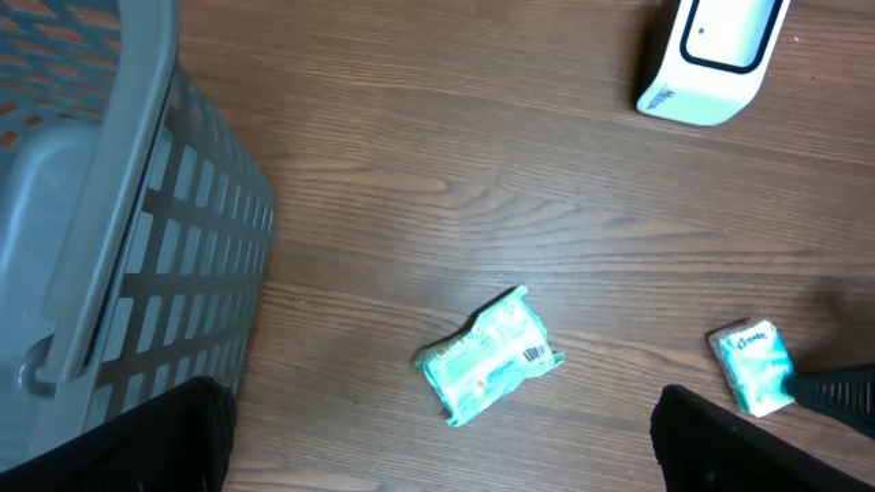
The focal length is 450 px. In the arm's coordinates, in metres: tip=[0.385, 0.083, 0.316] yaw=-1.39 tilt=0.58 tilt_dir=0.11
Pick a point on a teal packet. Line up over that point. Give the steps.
Teal packet: pixel (475, 366)
Where the gripper would land: (422, 324)
Gap right in the picture ≈ 0.046 m
Gap up in the picture ≈ -0.034 m
Picture right, in the arm's axes = (cos(yaw), sin(yaw)) = (cos(-1.39), sin(-1.39)) = (0.180, -0.984)
Picture up, in the arm's axes = (-sin(yaw), cos(yaw)) = (0.984, 0.180)
Move = gap right × picture right + gap up × picture up = 0.046 × (0.180, -0.984) + (-0.034) × (0.984, 0.180) = (-0.025, -0.051) m
Target = tip + move = (0.385, 0.083) + (-0.025, -0.051) = (0.360, 0.032) m
Distance to move = √((-0.025)² + (-0.051)²) = 0.057 m
Already lined up (within 0.02 m)? 0.057 ≥ 0.02, so no
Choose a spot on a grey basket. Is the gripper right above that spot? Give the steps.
Grey basket: pixel (129, 275)
Where the gripper would land: (422, 324)
Gap right in the picture ≈ -0.120 m
Gap up in the picture ≈ 0.030 m
Picture right, in the arm's axes = (cos(yaw), sin(yaw)) = (cos(-1.39), sin(-1.39)) = (0.180, -0.984)
Picture up, in the arm's axes = (-sin(yaw), cos(yaw)) = (0.984, 0.180)
Move = gap right × picture right + gap up × picture up = -0.120 × (0.180, -0.984) + 0.030 × (0.984, 0.180) = (0.008, 0.123) m
Target = tip + move = (0.385, 0.083) + (0.008, 0.123) = (0.393, 0.206) m
Distance to move = √(0.008² + 0.123²) = 0.123 m
Lined up (within 0.02 m)? 0.123 ≥ 0.02, so no
